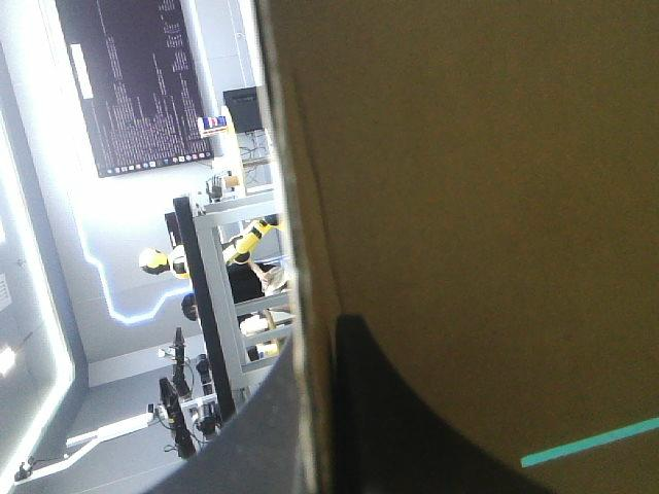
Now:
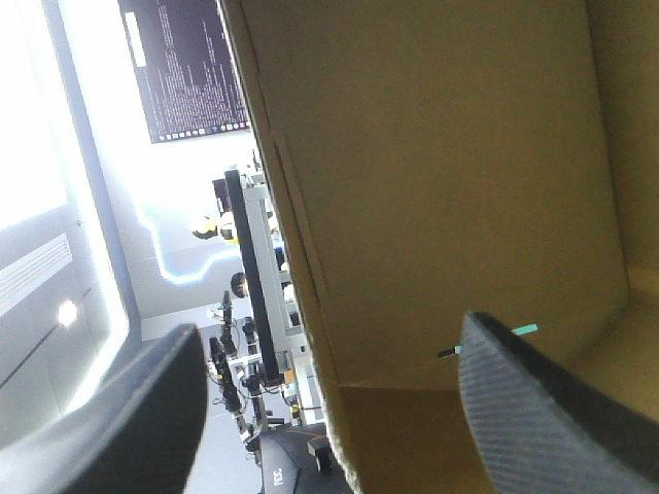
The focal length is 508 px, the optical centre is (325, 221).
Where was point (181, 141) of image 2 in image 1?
[131, 174]
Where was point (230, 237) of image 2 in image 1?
[182, 271]
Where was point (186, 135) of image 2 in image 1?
[136, 168]
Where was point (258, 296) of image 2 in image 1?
[212, 330]
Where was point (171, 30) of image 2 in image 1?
[119, 61]
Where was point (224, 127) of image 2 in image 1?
[176, 159]
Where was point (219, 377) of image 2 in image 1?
[171, 421]
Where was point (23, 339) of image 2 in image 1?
out of view
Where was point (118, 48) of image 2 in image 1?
[63, 81]
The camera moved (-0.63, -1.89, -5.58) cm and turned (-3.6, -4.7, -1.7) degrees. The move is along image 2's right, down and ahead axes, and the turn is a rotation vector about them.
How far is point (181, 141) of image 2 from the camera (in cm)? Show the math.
Same point in image 1: (131, 174)
Lens distortion: small
With the camera's turn undone = (131, 174) rotated by (3.6, 4.7, 1.7) degrees = (178, 138)
Parallax in x = 178 - 181 = -3 px, too small to triangulate
Estimated depth: about 477.8 cm
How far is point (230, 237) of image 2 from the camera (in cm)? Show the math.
Same point in image 1: (182, 271)
Lens distortion: small
With the camera's turn undone = (182, 271) rotated by (3.6, 4.7, 1.7) degrees = (226, 235)
Parallax in x = 226 - 230 = -4 px, too small to triangulate
Estimated depth: about 329.8 cm
